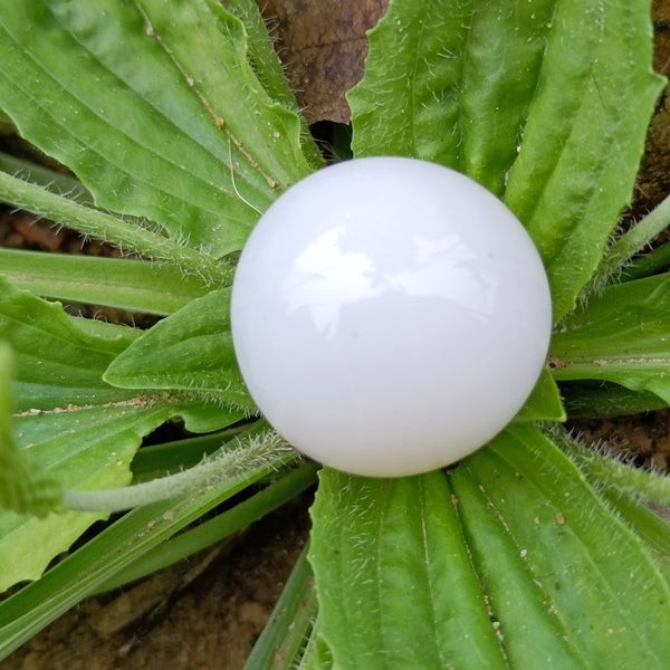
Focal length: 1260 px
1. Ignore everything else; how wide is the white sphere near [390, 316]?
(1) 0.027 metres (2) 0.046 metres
1
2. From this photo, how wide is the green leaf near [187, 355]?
0.009 metres
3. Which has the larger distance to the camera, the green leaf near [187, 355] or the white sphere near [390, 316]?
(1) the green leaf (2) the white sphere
1
